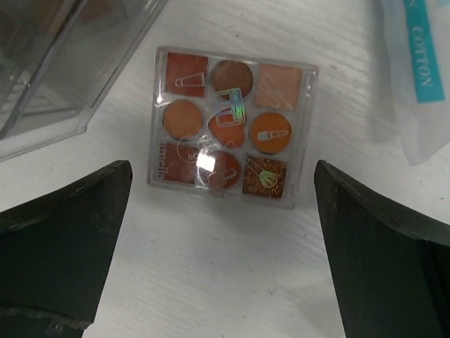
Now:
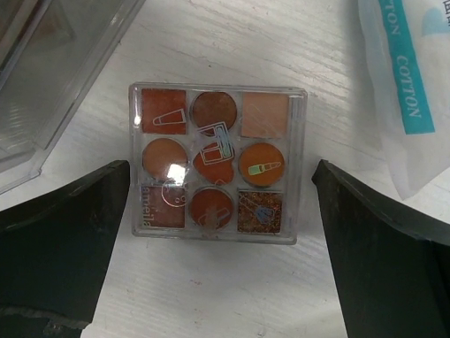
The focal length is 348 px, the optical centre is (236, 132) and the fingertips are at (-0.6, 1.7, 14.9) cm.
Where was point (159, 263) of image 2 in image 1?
[178, 216]
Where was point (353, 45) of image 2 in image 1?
[373, 21]
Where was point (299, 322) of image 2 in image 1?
[307, 283]
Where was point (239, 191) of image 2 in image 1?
[247, 155]
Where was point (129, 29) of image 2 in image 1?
[169, 1]
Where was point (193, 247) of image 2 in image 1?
[209, 204]
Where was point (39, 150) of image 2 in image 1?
[86, 108]
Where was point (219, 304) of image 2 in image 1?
[234, 260]
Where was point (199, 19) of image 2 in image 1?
out of view
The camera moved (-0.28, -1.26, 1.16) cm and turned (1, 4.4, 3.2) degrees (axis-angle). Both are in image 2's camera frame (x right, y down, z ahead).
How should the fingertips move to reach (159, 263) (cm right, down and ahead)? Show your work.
In image 1: (178, 216)
Lens distortion: small
Without the rotation = (178, 216) rotated by (-1, -4.4, -3.2) degrees = (155, 228)
Parallax in y = 228 − 263 = -35 px
Pixels from centre = 228 − 132 = 96 px
Depth = (focal length × move down − pixels from centre × move ahead) / parallax = (348 × (-1.26) − 96 × 1.16) / (-35) = (-438.48 − 111.36) / (-35) = -549.84 / (-35) = 15.7 cm
Right of the camera = (x − centre x) × depth / focal length = (159 − 236) × 15.7 / 348 = -3.5 cm
Down from the camera = (y − centre y) × depth / focal length = (263 − 132) × 15.7 / 348 = 5.9 cm
Offset = (right, down, depth) − fingertips = (-3.5, 5.9, 15.7) − (-0.6, 1.7, 14.9) = (-2.9, 4.2, 0.8) cm
If I closed now, would that point be between the fingertips? no
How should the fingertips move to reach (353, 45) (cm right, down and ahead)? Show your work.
In image 1: (373, 21)
Lens distortion: small
Without the rotation = (373, 21) rotated by (-1, -4.4, -3.2) degrees = (336, 24)
Parallax in y = 24 − 45 = -21 px
Pixels from centre = 24 − 132 = -108 px
Depth = (focal length × move down − pixels from centre × move ahead) / parallax = (348 × (-1.26) − (-108) × 1.16) / (-21) = (-438.48 − (-125.28)) / (-21) = -313.2 / (-21) = 14.9 cm
Right of the camera = (x − centre x) × depth / focal length = (353 − 236) × 14.9 / 348 = 5.0 cm
Down from the camera = (y − centre y) × depth / focal length = (45 − 132) × 14.9 / 348 = -3.7 cm
Offset = (right, down, depth) − fingertips = (5.0, -3.7, 14.9) − (-0.6, 1.7, 14.9) = (5.6, -5.4, 0.0) cm
If I closed now, would that point be between the fingertips? no
